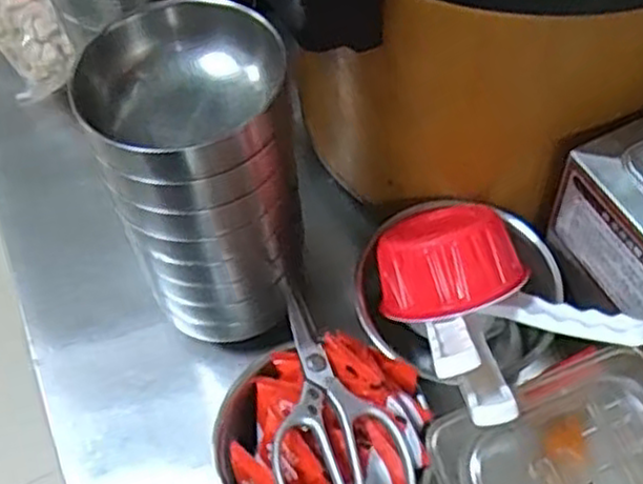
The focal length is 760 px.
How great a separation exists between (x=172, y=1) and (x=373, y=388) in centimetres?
31.0

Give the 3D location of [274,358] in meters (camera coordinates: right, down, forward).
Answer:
(-0.035, 0.088, 0.588)

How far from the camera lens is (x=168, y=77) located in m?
0.543

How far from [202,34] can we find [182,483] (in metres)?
0.357

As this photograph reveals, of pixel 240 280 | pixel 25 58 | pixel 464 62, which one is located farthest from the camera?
pixel 25 58

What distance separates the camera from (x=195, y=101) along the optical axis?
0.528 metres

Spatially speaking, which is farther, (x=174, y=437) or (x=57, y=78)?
(x=57, y=78)

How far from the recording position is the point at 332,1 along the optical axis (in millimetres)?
477

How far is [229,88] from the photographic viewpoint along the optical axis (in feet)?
1.713

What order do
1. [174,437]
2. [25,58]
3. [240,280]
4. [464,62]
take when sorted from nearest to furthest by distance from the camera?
[464,62] → [240,280] → [174,437] → [25,58]

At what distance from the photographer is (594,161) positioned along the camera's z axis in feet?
1.641

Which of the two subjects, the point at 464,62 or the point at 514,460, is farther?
the point at 514,460

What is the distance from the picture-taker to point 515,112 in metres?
0.551

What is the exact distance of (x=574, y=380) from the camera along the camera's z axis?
0.543 metres

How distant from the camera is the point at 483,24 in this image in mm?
469

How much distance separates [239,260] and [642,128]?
0.305 meters

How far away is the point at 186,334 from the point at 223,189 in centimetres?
21.5

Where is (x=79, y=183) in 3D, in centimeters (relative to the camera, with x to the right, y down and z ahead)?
(-25.2, -6.2, 80.3)

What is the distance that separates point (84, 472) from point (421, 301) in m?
0.324

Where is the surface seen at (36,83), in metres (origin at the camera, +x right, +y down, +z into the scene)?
(-0.307, -0.171, 0.823)

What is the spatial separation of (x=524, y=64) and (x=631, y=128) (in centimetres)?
9.4

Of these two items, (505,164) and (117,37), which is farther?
(505,164)

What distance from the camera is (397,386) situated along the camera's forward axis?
550 mm
